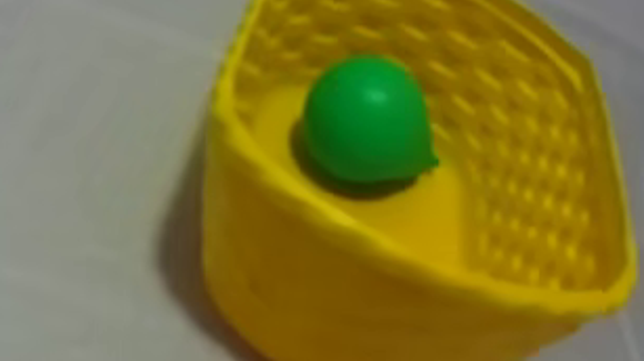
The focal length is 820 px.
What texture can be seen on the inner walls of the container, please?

A raised, woven-looking texture

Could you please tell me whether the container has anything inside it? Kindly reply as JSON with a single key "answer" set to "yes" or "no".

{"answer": "yes"}

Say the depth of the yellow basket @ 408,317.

Looks like 27.7 centimetres.

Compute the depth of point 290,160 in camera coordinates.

Approximately 41.5 centimetres.

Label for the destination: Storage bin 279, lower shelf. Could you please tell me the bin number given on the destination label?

Bin 279

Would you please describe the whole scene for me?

A yellow basket with a woven-looking interior sits on a pale grey surface. Inside it is a smooth, rounded green object with a small pointed tip. The picture is somewhat blurry, and the basket is seen from above at an angle.

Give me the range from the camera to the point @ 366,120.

Somewhere near 39.3 centimetres.

